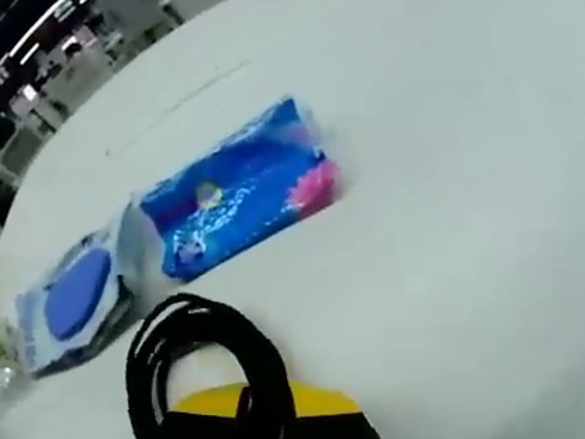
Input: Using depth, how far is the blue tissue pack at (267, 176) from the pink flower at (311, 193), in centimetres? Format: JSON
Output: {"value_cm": 3.7}
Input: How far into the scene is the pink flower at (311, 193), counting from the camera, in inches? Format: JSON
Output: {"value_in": 6.9}
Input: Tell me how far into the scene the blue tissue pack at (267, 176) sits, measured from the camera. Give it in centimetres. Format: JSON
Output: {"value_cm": 19.7}
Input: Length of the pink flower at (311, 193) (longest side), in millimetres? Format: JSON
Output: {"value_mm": 34}
